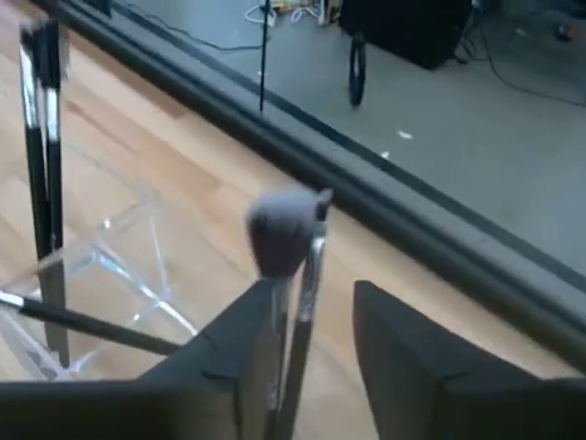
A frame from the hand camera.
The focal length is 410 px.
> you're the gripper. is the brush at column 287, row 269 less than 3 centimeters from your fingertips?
Yes.
